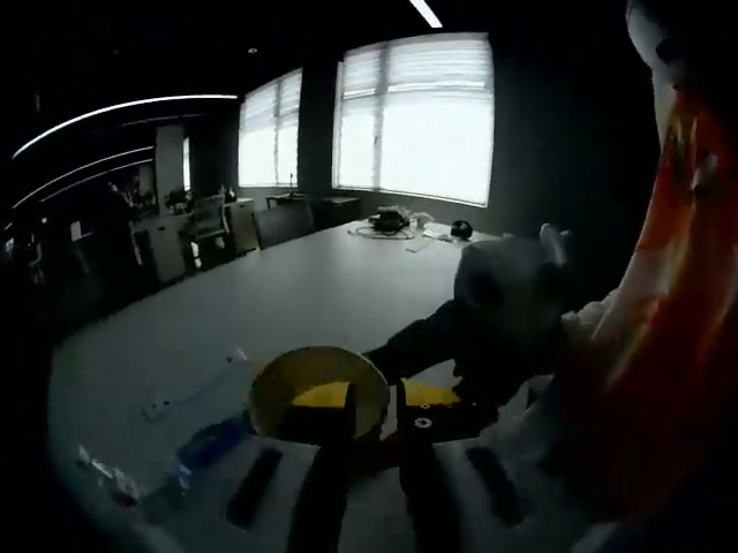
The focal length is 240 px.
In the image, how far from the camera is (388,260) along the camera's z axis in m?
1.05

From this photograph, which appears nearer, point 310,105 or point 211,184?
point 310,105

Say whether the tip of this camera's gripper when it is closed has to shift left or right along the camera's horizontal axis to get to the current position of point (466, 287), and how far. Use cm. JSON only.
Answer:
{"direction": "right", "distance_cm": 6.0}

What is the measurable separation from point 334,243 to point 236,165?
3.81 meters

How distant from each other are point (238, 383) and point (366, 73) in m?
2.98

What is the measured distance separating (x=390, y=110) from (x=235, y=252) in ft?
8.78

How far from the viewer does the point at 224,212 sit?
2.75 meters

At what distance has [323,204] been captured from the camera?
2.33 meters

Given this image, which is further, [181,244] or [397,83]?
[181,244]

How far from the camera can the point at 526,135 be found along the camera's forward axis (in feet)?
4.88

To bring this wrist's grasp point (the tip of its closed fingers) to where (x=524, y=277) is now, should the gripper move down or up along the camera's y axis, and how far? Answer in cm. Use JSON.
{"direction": "up", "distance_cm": 4.9}

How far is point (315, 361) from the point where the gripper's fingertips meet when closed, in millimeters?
32

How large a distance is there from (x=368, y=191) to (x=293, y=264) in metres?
1.78

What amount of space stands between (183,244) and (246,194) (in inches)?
61.06

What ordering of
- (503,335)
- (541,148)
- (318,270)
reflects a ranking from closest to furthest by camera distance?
(503,335) < (318,270) < (541,148)

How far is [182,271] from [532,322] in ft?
11.09

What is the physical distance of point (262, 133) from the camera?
3.13 meters

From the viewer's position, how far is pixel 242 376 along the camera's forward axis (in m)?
0.42

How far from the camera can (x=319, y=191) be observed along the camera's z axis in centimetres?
285.9

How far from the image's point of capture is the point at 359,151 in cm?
246.8

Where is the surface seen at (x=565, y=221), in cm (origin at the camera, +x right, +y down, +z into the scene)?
(156.6, -43.1, 153.3)

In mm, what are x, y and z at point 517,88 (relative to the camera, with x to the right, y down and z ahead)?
(1198, -1578, 1347)

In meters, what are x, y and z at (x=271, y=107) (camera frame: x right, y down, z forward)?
(-1.626, -2.584, 2.885)

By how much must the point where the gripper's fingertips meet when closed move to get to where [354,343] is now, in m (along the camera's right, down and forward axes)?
(-0.048, 0.115, 0.435)

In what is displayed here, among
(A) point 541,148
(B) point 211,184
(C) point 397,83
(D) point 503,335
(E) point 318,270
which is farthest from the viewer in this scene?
(B) point 211,184

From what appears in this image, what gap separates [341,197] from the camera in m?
2.59

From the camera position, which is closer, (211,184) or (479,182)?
(479,182)
